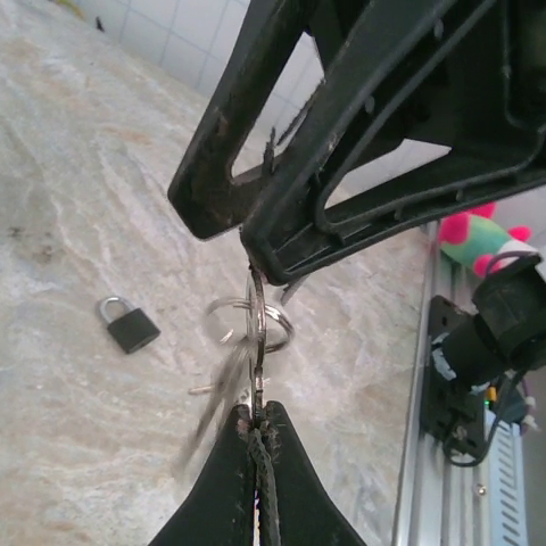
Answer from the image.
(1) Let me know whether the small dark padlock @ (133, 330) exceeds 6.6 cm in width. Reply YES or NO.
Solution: NO
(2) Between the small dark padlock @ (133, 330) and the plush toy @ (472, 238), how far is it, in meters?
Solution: It's about 0.475 m.
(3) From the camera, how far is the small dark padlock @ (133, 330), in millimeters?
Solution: 353 mm or so.
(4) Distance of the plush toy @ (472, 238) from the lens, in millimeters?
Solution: The camera is 602 mm from the plush toy @ (472, 238).
